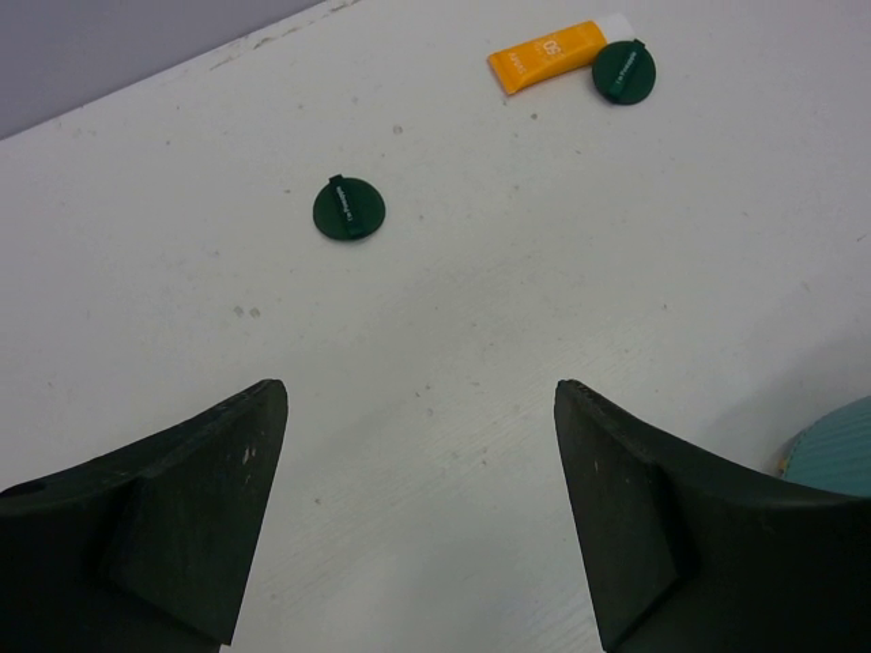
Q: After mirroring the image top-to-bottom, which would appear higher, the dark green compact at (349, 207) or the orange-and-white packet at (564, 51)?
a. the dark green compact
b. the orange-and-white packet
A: a
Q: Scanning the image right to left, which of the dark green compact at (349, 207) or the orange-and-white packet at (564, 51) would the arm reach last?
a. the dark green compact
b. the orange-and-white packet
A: a
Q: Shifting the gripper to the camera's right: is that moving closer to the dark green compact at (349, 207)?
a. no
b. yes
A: a
